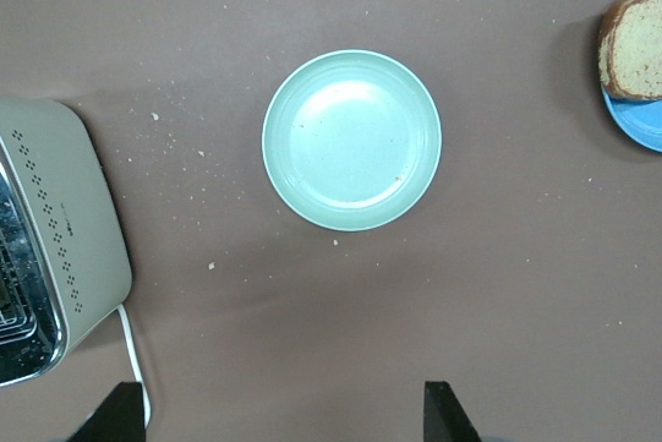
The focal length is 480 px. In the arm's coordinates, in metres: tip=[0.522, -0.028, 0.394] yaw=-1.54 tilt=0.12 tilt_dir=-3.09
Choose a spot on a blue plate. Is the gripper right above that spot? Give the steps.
Blue plate: pixel (351, 126)
Going straight down, the gripper lands at: (306, 194)
Gap right in the picture ≈ 0.053 m
Gap up in the picture ≈ 0.075 m
Picture right, in the arm's axes = (cos(yaw), sin(yaw)) = (cos(-1.54), sin(-1.54)) = (0.031, -1.000)
Picture up, in the arm's axes = (-sin(yaw), cos(yaw)) = (1.000, 0.031)
Move = gap right × picture right + gap up × picture up = 0.053 × (0.031, -1.000) + 0.075 × (1.000, 0.031) = (0.077, -0.051) m
New position = tip + move = (0.522, -0.028) + (0.077, -0.051) = (0.599, -0.079) m
Distance to move = √(0.077² + (-0.051)²) = 0.092 m
Lined up (within 0.02 m)? 0.092 ≥ 0.02, so no
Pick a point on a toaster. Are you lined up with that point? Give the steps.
Toaster: pixel (25, 265)
Going straight down, the gripper lands at: (306, 194)
Gap right in the picture ≈ -0.223 m
Gap up in the picture ≈ -0.022 m
Picture right, in the arm's axes = (cos(yaw), sin(yaw)) = (cos(-1.54), sin(-1.54)) = (0.031, -1.000)
Picture up, in the arm's axes = (-sin(yaw), cos(yaw)) = (1.000, 0.031)
Move = gap right × picture right + gap up × picture up = -0.223 × (0.031, -1.000) + (-0.022) × (1.000, 0.031) = (-0.029, 0.222) m
New position = tip + move = (0.522, -0.028) + (-0.029, 0.222) = (0.493, 0.194) m
Distance to move = √((-0.029)² + 0.222²) = 0.224 m
Lined up (within 0.02 m)? 0.224 ≥ 0.02, so no
